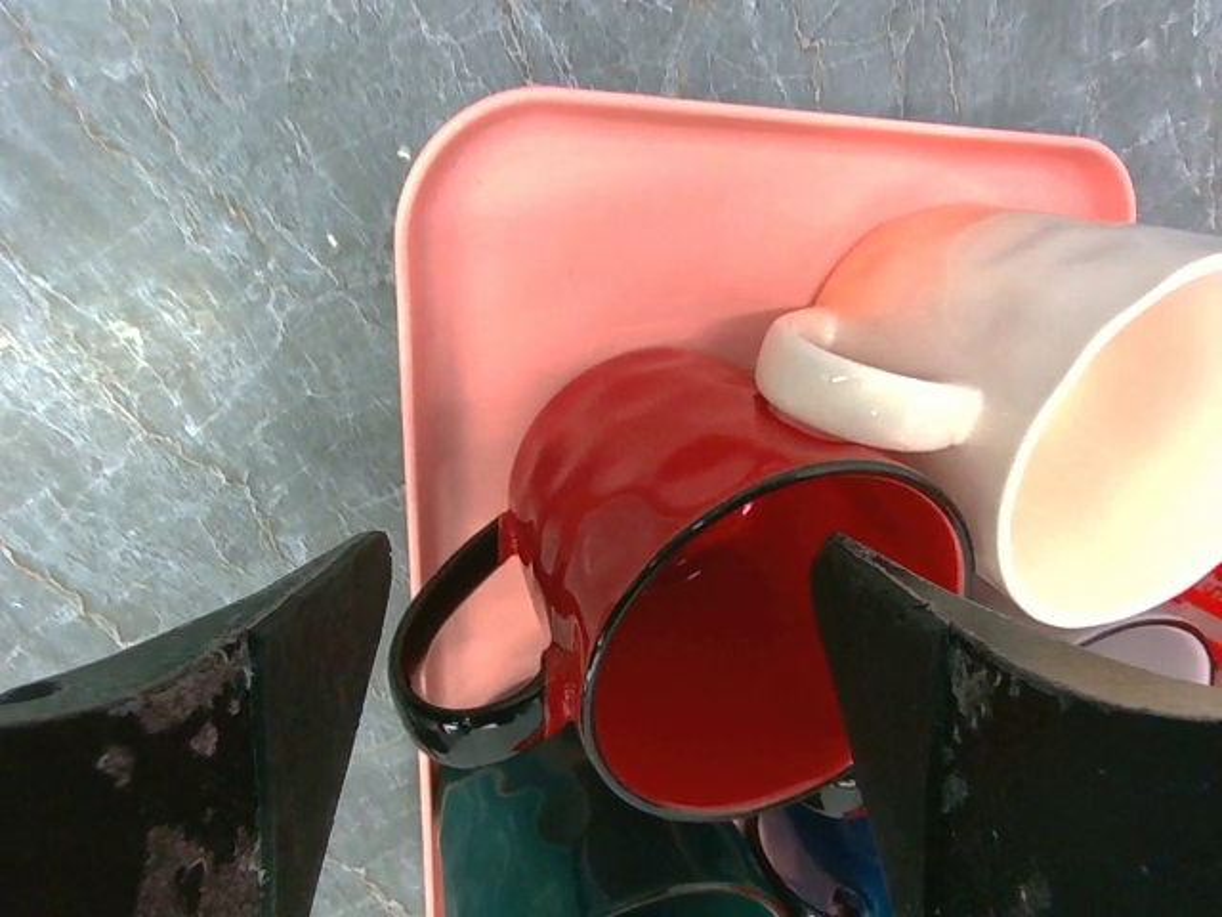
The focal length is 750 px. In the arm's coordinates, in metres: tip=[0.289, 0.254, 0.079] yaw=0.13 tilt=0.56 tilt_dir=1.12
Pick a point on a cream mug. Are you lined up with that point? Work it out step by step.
Cream mug: at (1033, 354)
Where the gripper would land: (580, 523)
Error right in the picture ≈ 0.083 m
Error up in the picture ≈ 0.036 m
Picture right, in the arm's axes = (cos(yaw), sin(yaw)) = (cos(0.13), sin(0.13)) = (0.992, 0.130)
Picture up, in the arm's axes = (-sin(yaw), cos(yaw)) = (-0.130, 0.992)
Move = error right × picture right + error up × picture up = 0.083 × (0.992, 0.130) + 0.036 × (-0.130, 0.992) = (0.078, 0.047) m
Target = tip + move = (0.289, 0.254) + (0.078, 0.047) = (0.367, 0.301) m
Length of the move = √(0.078² + 0.047²) = 0.091 m
Lined up (within 0.02 m)? 0.091 ≥ 0.02, so no
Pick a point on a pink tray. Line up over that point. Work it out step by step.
Pink tray: at (579, 228)
Where the gripper would land: (580, 523)
Error right in the picture ≈ 0.017 m
Error up in the picture ≈ 0.054 m
Picture right, in the arm's axes = (cos(yaw), sin(yaw)) = (cos(0.13), sin(0.13)) = (0.992, 0.130)
Picture up, in the arm's axes = (-sin(yaw), cos(yaw)) = (-0.130, 0.992)
Move = error right × picture right + error up × picture up = 0.017 × (0.992, 0.130) + 0.054 × (-0.130, 0.992) = (0.010, 0.056) m
Target = tip + move = (0.289, 0.254) + (0.010, 0.056) = (0.299, 0.310) m
Length of the move = √(0.010² + 0.056²) = 0.057 m
Lined up before the move (within 0.02 m)? 0.057 ≥ 0.02, so no
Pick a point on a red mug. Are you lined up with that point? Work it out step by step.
Red mug: at (669, 520)
Where the gripper would land: (580, 523)
Error right in the picture ≈ 0.008 m
Error up in the picture ≈ 0.014 m
Picture right, in the arm's axes = (cos(yaw), sin(yaw)) = (cos(0.13), sin(0.13)) = (0.992, 0.130)
Picture up, in the arm's axes = (-sin(yaw), cos(yaw)) = (-0.130, 0.992)
Move = error right × picture right + error up × picture up = 0.008 × (0.992, 0.130) + 0.014 × (-0.130, 0.992) = (0.006, 0.015) m
Target = tip + move = (0.289, 0.254) + (0.006, 0.015) = (0.295, 0.269) m
Length of the move = √(0.006² + 0.015²) = 0.016 m
Lined up (within 0.02 m)? 0.016 < 0.02, so yes
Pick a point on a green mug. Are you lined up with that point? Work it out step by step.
Green mug: at (541, 839)
Where the gripper would land: (580, 523)
Error right in the picture ≈ -0.013 m
Error up in the picture ≈ -0.089 m
Picture right, in the arm's axes = (cos(yaw), sin(yaw)) = (cos(0.13), sin(0.13)) = (0.992, 0.130)
Picture up, in the arm's axes = (-sin(yaw), cos(yaw)) = (-0.130, 0.992)
Move = error right × picture right + error up × picture up = -0.013 × (0.992, 0.130) + (-0.089) × (-0.130, 0.992) = (-0.001, -0.090) m
Target = tip + move = (0.289, 0.254) + (-0.001, -0.090) = (0.288, 0.164) m
Length of the move = √((-0.001)² + (-0.090)²) = 0.090 m
Lined up (within 0.02 m)? 0.090 ≥ 0.02, so no
